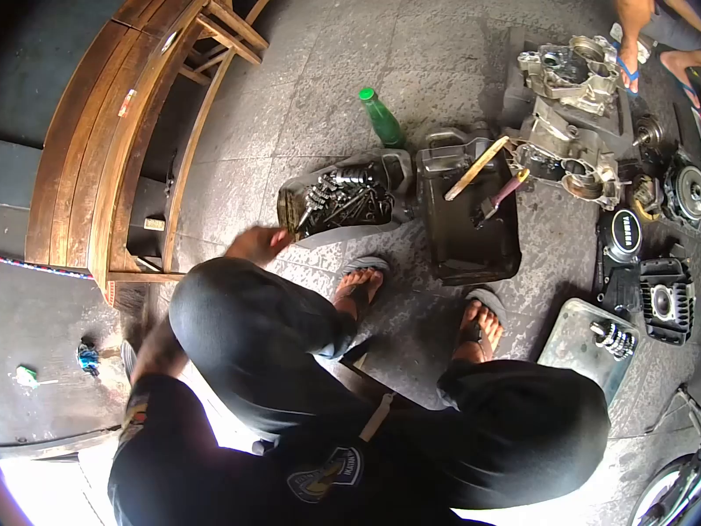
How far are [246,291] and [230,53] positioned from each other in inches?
38.97

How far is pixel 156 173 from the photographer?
0.94m

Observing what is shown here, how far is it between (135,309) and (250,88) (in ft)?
3.59

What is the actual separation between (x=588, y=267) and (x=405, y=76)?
2.222 feet

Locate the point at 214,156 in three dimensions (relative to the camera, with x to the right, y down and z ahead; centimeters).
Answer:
(-51.6, -39.6, 86.6)

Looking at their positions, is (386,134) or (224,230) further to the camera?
(224,230)

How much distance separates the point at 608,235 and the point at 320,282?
715mm

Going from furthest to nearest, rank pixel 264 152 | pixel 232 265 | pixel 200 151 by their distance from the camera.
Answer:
pixel 200 151 → pixel 264 152 → pixel 232 265

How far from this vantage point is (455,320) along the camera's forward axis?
55.1 centimetres

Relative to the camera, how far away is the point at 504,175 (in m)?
0.50

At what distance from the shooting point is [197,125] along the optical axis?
2.313ft

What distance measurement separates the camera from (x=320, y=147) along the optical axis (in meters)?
0.69

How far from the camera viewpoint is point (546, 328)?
464 mm

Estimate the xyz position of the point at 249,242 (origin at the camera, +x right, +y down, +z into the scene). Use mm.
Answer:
(-158, -31, 401)

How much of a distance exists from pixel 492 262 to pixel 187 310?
1.772ft

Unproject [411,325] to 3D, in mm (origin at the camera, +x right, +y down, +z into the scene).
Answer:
(137, 141, 587)

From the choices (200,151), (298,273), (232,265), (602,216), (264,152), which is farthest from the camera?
(200,151)

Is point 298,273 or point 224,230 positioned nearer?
point 298,273

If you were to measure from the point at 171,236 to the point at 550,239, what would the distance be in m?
1.03

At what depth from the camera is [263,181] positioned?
0.76m

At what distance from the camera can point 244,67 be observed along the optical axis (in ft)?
2.80

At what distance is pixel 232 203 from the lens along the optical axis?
0.81m

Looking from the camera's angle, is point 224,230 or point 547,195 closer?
point 547,195
